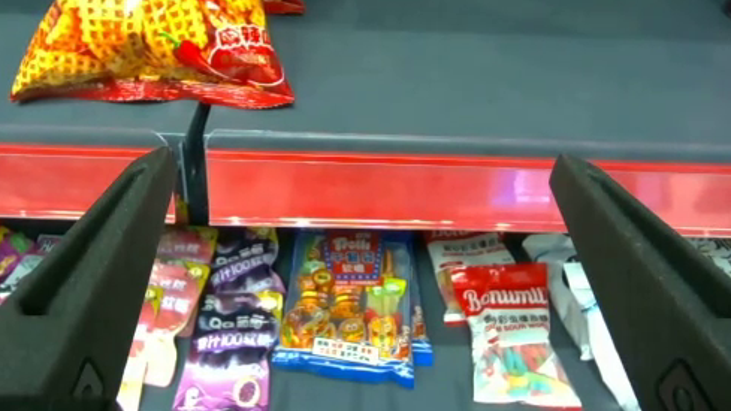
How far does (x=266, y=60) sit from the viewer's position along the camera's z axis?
226 mm

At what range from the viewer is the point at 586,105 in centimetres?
25.2

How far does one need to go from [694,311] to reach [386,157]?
5.76 inches

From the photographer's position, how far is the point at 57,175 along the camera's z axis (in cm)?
21.4

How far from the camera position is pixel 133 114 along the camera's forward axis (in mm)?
224

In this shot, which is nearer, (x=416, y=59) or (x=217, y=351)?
(x=416, y=59)

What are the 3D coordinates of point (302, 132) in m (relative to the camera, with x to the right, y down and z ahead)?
(-0.028, -0.032, 0.217)

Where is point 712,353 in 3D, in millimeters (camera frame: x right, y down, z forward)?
(49, 21, 75)

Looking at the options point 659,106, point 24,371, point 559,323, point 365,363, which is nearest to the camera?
point 24,371

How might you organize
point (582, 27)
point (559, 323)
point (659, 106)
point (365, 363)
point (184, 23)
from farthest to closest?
point (559, 323) → point (365, 363) → point (582, 27) → point (659, 106) → point (184, 23)

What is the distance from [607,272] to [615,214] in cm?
1.2

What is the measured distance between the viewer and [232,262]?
552mm

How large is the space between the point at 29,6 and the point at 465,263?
0.461m

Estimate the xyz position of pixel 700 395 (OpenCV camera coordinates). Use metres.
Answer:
(0.049, 0.028, 0.078)

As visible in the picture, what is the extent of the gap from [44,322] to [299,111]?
171mm

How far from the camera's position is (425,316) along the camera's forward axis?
1.766 ft

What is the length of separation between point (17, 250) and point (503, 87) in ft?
1.834

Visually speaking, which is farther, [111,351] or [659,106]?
[659,106]

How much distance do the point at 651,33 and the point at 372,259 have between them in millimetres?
328

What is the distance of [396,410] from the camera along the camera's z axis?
470mm

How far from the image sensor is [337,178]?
217 millimetres

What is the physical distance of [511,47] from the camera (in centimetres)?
29.0

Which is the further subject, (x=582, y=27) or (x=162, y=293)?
(x=162, y=293)
